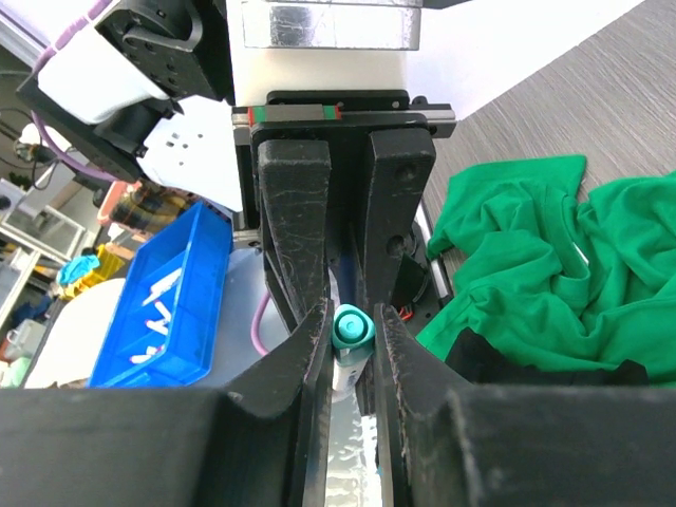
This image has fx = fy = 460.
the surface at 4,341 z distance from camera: 3162mm
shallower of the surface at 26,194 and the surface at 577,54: the surface at 577,54
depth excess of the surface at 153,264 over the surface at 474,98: 266mm
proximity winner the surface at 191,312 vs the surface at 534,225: the surface at 534,225
